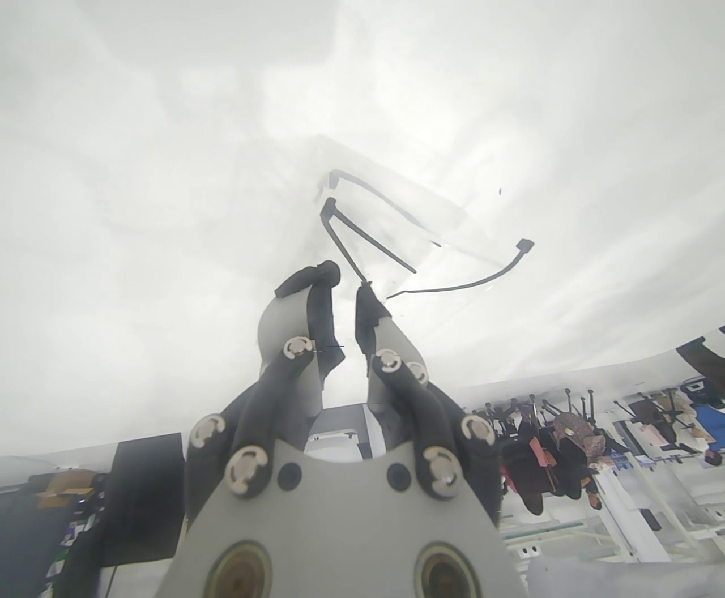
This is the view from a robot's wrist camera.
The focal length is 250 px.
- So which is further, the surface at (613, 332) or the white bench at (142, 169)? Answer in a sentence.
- Checking the surface at (613, 332) against the white bench at (142, 169), the farther from the camera turns out to be the surface at (613, 332).
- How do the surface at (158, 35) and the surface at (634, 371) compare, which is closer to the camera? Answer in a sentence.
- Depth-wise, of the surface at (158, 35) and the surface at (634, 371), the nearer is the surface at (158, 35).
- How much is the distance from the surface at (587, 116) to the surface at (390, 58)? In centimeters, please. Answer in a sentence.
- The straight-line distance between the surface at (587, 116) and the surface at (390, 58) is 9.2 cm.
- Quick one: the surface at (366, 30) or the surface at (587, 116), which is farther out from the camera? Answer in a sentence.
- Of the surface at (587, 116) and the surface at (366, 30), the camera is farther from the surface at (587, 116).
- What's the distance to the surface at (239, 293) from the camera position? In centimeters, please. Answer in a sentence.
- The distance between the lens and the surface at (239, 293) is 16.3 cm.
